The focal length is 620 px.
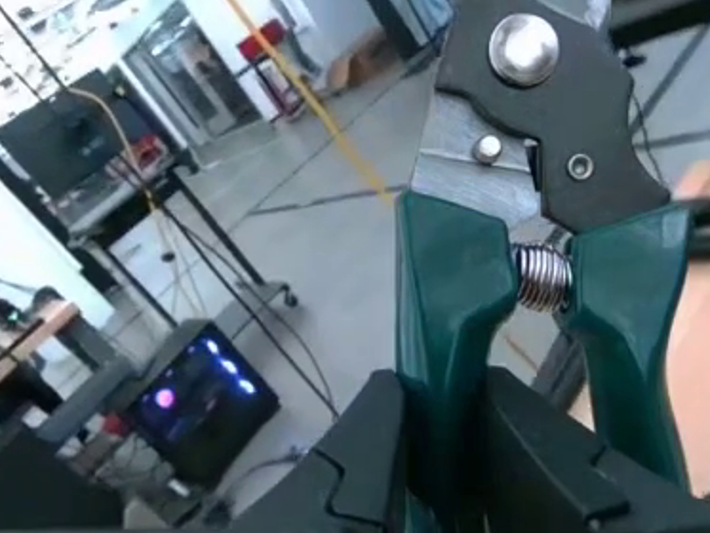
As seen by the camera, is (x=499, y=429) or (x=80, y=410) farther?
(x=80, y=410)

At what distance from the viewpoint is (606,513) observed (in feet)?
0.190

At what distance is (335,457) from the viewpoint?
0.236 ft

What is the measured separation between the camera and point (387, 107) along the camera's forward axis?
17.555 feet

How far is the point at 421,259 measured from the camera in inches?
3.97

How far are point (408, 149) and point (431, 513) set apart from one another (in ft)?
13.901

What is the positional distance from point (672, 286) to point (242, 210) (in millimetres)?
5223

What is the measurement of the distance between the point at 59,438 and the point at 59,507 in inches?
11.62

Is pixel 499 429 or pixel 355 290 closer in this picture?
pixel 499 429

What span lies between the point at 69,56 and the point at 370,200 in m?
2.881

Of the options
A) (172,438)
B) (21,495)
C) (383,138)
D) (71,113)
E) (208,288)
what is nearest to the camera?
(21,495)

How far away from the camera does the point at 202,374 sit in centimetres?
240.4

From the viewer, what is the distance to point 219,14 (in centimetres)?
565.2

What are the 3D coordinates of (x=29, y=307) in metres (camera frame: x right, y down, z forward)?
(-1.334, 0.169, 2.556)

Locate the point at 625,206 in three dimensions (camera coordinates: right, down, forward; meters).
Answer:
(0.045, -0.010, 0.102)

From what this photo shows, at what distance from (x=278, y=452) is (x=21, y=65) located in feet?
11.827

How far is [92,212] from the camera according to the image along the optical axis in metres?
2.849

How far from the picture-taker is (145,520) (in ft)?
7.160

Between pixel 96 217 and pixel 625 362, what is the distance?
301.6 cm

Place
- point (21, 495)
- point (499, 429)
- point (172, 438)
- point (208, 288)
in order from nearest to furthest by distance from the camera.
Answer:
point (499, 429) → point (21, 495) → point (172, 438) → point (208, 288)

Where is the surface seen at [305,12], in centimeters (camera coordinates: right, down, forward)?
(-48.3, -249.9, 614.4)

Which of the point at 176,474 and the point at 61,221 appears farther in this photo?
the point at 61,221

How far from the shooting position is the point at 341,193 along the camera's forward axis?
14.152 feet
